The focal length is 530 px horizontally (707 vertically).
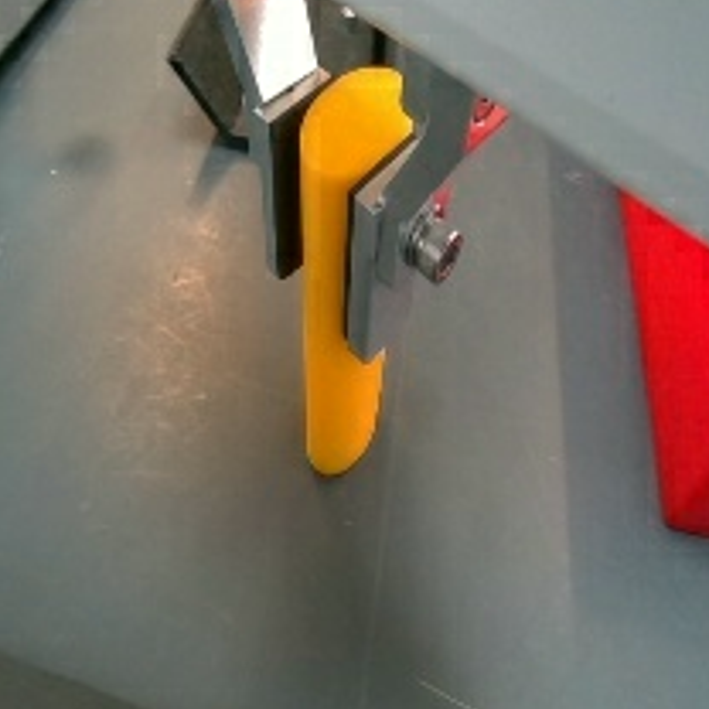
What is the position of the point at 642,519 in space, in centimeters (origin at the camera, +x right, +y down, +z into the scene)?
(10.2, 4.4, 19.4)

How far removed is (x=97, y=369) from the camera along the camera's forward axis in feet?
0.689

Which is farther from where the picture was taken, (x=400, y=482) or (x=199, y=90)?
(x=199, y=90)

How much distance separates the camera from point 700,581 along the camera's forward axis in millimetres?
184

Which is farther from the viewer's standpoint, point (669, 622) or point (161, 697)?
point (669, 622)

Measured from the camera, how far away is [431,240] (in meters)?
0.121

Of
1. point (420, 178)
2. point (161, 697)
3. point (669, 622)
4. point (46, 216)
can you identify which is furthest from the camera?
point (46, 216)

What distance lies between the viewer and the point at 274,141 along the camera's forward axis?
0.137 m

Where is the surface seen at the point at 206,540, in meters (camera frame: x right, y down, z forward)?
(-0.052, 0.048, 0.179)

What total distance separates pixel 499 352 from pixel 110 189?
0.197m

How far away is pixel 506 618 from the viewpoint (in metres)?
0.174

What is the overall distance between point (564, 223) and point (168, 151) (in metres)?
0.202

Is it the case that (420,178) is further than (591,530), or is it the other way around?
(591,530)

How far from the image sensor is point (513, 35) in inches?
2.68

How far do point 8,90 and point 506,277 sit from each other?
0.289m

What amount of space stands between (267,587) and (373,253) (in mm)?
95

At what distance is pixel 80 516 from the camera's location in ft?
0.590

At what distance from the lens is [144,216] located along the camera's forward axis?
0.833 ft

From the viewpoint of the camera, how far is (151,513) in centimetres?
18.3

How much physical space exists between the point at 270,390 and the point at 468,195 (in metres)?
0.129

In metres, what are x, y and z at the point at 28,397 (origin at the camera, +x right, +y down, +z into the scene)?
(-0.130, 0.013, 0.202)

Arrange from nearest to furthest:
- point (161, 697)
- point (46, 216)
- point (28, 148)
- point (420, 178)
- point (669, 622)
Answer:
1. point (420, 178)
2. point (161, 697)
3. point (669, 622)
4. point (46, 216)
5. point (28, 148)

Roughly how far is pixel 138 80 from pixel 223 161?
0.081 m
